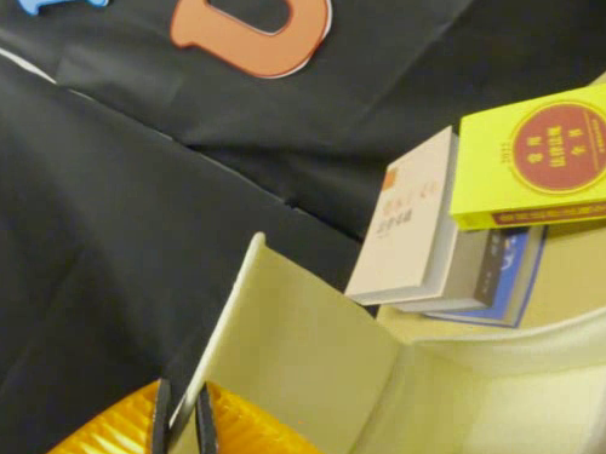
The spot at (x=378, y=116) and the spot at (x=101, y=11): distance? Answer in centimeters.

Roughly 76.4cm.

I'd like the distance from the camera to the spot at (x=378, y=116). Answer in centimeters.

Looks like 78.1cm.

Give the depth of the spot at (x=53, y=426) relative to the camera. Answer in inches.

Somewhere near 26.9in.

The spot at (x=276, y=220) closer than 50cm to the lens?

No.

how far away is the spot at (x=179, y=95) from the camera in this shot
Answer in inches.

Maybe 36.2in.

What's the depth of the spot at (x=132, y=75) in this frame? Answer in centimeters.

Estimated at 90.8cm.

